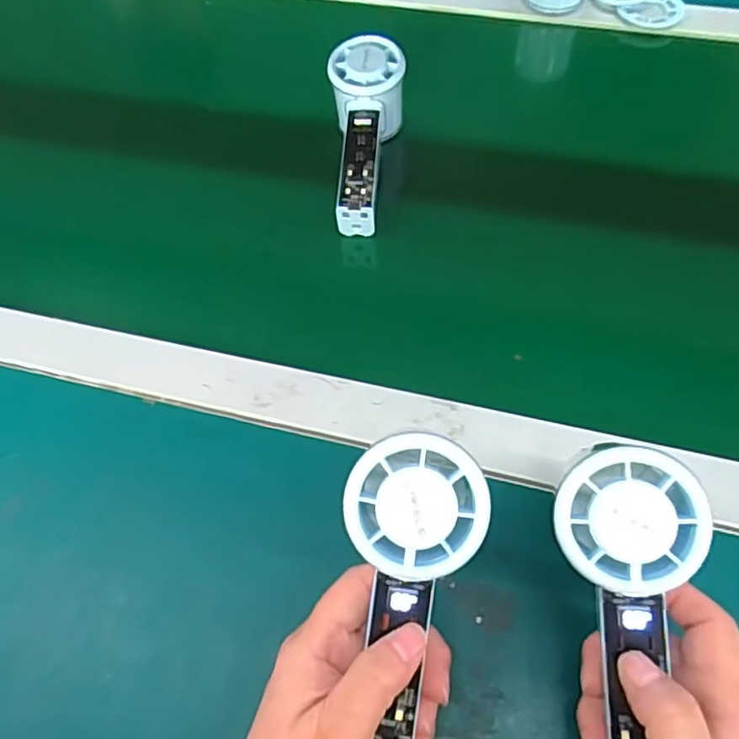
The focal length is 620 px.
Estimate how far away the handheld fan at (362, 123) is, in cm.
47.3
